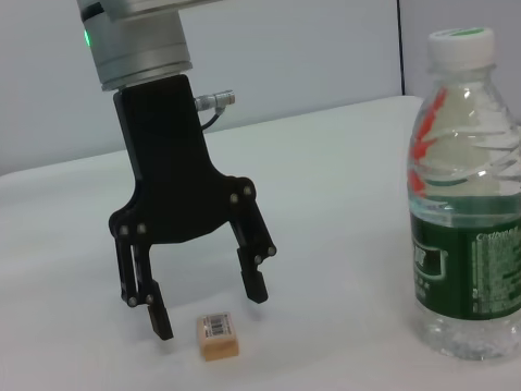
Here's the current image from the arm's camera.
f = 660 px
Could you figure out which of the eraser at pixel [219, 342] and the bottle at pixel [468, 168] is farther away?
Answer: The eraser
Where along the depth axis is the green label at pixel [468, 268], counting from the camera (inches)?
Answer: 14.0 in
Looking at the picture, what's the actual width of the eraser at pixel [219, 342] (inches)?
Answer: 0.9 in
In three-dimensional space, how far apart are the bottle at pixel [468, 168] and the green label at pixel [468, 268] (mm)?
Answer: 56 mm
